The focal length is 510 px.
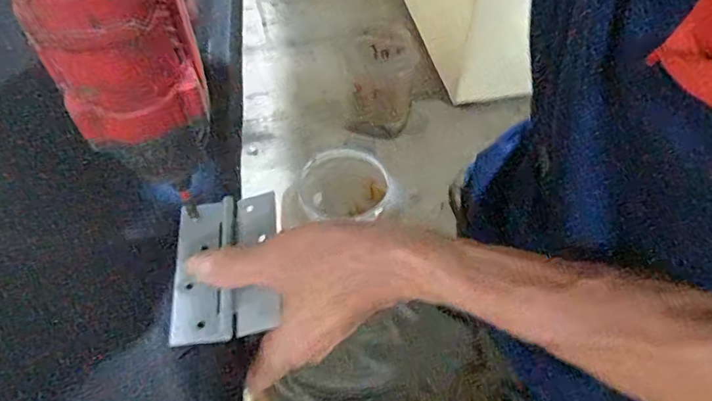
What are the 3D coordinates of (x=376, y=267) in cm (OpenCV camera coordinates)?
(1.1, 3.5, 26.9)

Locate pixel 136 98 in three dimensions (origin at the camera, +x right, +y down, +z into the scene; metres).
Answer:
(-0.093, -0.043, 0.217)

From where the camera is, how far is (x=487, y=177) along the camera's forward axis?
0.54m

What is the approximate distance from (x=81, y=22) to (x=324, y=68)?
3.110 ft

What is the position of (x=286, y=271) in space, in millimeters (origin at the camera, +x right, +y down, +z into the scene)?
(-38, 39, 278)

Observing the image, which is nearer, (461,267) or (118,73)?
(118,73)

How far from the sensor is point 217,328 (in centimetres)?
28.7

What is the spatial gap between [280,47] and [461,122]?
1.454 feet

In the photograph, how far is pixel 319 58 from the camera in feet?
3.72

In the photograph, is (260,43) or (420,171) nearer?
(420,171)

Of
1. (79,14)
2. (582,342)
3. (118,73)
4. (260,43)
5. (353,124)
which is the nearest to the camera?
(79,14)

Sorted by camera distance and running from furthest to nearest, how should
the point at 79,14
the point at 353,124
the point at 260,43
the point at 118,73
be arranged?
the point at 260,43 → the point at 353,124 → the point at 118,73 → the point at 79,14

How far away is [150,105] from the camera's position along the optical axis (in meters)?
0.22

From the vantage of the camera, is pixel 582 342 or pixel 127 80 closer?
pixel 127 80

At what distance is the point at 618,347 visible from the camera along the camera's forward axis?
10.30 inches

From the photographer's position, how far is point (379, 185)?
30.02 inches

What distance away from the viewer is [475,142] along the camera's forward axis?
3.295 ft

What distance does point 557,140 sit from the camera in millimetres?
384

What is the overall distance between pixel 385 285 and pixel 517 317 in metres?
0.07

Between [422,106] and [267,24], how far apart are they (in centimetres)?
46.8

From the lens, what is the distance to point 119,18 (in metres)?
0.19

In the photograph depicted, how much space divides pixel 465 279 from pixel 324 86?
856 mm

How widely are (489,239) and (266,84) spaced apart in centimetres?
69.2
